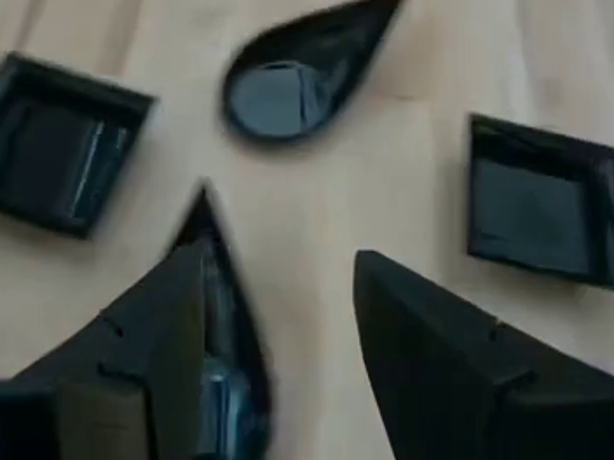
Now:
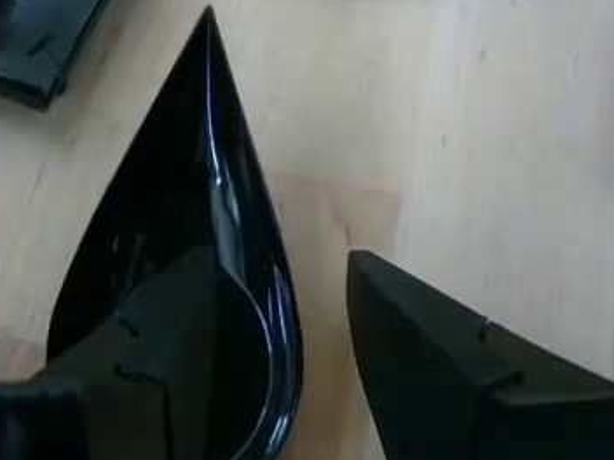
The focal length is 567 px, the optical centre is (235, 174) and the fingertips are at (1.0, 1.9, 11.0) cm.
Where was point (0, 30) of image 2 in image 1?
[39, 182]
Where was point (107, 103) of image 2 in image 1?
[119, 234]
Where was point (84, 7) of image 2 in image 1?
[104, 169]
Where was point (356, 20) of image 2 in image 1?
[283, 181]
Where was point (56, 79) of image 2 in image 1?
[89, 217]
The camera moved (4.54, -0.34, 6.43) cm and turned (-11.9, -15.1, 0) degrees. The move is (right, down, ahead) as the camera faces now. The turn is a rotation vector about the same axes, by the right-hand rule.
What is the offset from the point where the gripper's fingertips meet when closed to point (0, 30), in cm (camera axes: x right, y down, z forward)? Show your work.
Same point in image 1: (39, 182)
Lens distortion: small
With the camera's turn undone = (39, 182) rotated by (11.9, 15.1, 0) degrees = (194, 65)
Shift in x = 194 - 0 = 194 px
Pixels from centre = 194 - 235 = -41 px
Depth = (focal length * move right - pixels from centre * move ahead) / shift = (567 * 4.54 - (-41) * 6.43) / 194 = (2574.18 - (-263.63)) / 194 = 2837.81 / 194 = 14.6 cm
Right of the camera = (x - centre x) * depth / focal length = (0 - 235) * 14.6 / 567 = -6.1 cm
Down from the camera = (y - centre y) * depth / focal length = (30 - 174) * 14.6 / 567 = -3.7 cm
Offset = (right, down, depth) - fingertips = (-6.1, -3.7, 14.6) - (1.0, 1.9, 11.0) = (-7.1, -5.6, 3.6) cm
Between the fingers? no
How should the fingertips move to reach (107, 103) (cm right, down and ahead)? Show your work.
Same point in image 1: (119, 234)
Lens distortion: small
With the camera's turn undone = (119, 234) rotated by (11.9, 15.1, 0) degrees = (271, 115)
Shift in x = 271 - 107 = 164 px
Pixels from centre = 271 - 235 = 36 px
Depth = (focal length * move right - pixels from centre * move ahead) / shift = (567 * 4.54 - 36 * 6.43) / 164 = (2574.18 - 231.48) / 164 = 2342.7 / 164 = 14.3 cm
Right of the camera = (x - centre x) * depth / focal length = (107 - 235) * 14.3 / 567 = -3.2 cm
Down from the camera = (y - centre y) * depth / focal length = (103 - 174) * 14.3 / 567 = -1.8 cm
Offset = (right, down, depth) - fingertips = (-3.2, -1.8, 14.3) - (1.0, 1.9, 11.0) = (-4.2, -3.7, 3.3) cm
Between the fingers? no
